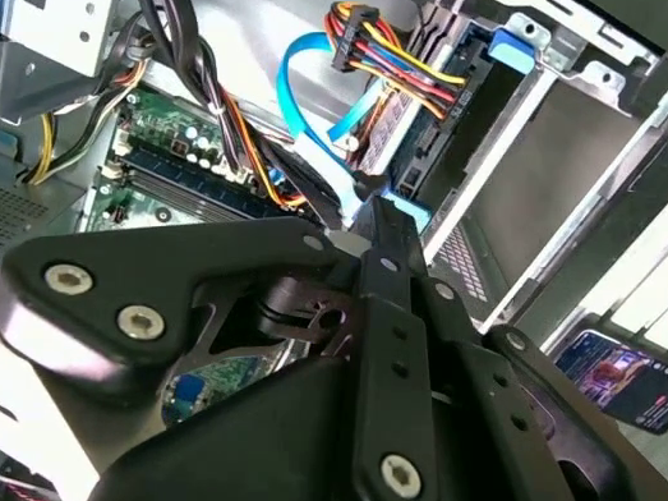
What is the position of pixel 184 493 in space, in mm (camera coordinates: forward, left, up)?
(57, 17, -28)

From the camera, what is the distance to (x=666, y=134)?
18.4cm

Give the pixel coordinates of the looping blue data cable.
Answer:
[284,87]

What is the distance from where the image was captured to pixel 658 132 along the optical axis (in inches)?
7.31

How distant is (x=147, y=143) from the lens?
0.35 meters

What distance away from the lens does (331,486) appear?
2.60 inches

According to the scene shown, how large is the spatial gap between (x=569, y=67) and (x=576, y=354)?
316 mm

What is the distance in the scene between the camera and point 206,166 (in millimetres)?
348

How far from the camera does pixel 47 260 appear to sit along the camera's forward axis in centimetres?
7.3

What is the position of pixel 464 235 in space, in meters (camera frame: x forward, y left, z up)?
(0.333, -0.086, 0.010)

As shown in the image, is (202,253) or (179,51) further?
(179,51)

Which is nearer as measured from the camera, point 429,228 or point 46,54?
point 46,54

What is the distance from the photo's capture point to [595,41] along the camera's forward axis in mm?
173

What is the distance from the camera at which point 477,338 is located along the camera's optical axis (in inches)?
4.48

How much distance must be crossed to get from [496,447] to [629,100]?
0.532 feet

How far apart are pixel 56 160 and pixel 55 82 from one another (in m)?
0.13

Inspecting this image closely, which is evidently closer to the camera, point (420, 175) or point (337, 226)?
point (420, 175)

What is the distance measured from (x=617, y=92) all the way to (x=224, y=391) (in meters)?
0.39
